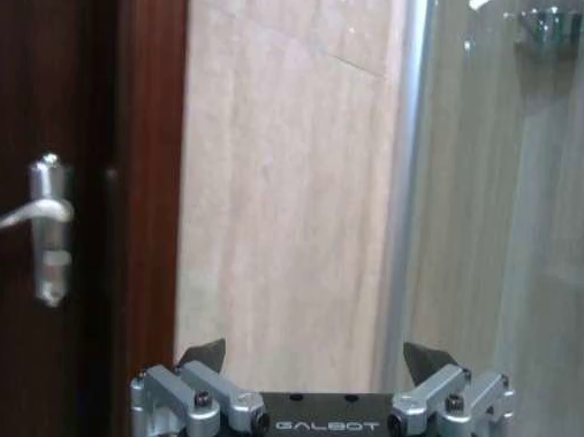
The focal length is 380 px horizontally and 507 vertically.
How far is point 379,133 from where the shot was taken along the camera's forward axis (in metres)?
0.76

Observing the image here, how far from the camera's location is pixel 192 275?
523 millimetres

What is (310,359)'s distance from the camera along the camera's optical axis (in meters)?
0.69

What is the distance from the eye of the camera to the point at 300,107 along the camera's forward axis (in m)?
0.62

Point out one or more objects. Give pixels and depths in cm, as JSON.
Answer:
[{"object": "door handle", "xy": [39, 223], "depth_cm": 46.3}]

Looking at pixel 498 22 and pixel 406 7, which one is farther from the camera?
pixel 406 7

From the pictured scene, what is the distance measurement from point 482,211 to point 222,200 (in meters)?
0.49

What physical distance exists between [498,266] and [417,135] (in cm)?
25.6

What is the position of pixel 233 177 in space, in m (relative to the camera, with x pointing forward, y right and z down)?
(0.550, -0.085, -0.045)

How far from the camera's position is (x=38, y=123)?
465 mm

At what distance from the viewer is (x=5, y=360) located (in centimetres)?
46.4

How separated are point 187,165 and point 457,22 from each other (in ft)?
1.91

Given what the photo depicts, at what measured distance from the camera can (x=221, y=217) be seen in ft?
1.78

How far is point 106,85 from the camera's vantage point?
1.564ft

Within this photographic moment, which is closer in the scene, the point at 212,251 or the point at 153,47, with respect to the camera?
the point at 153,47

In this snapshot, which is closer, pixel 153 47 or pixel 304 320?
pixel 153 47

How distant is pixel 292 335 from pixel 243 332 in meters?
0.10

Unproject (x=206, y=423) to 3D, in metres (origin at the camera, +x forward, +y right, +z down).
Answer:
(0.127, -0.029, 0.052)
